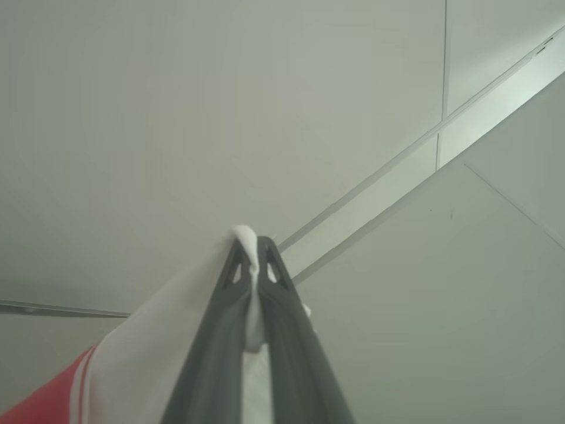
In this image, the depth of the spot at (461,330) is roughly 0.733 m.
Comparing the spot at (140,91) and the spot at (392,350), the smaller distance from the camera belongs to the spot at (140,91).
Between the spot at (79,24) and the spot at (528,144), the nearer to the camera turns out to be the spot at (79,24).
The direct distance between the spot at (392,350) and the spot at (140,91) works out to 0.805 m.
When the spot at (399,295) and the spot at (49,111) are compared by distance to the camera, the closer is the spot at (49,111).
